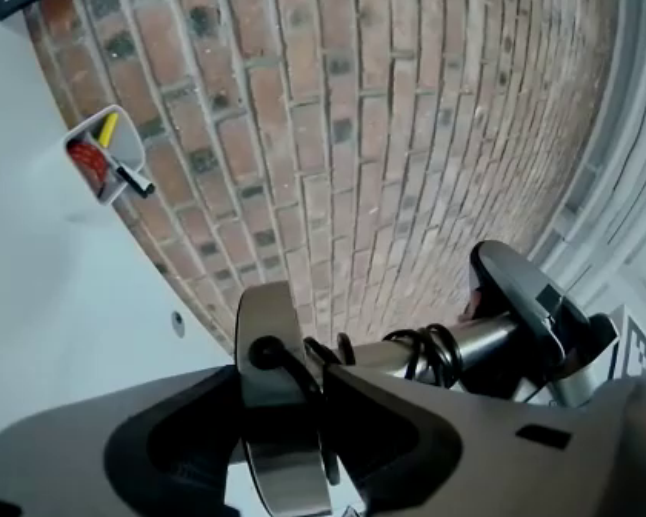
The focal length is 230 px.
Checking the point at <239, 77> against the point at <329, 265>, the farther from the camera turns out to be the point at <329, 265>.
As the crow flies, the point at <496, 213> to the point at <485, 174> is 24.8 cm.
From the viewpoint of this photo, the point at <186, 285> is 46.5 cm away.
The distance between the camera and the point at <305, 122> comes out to 32.9 cm.
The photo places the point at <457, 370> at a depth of 14.0 cm.
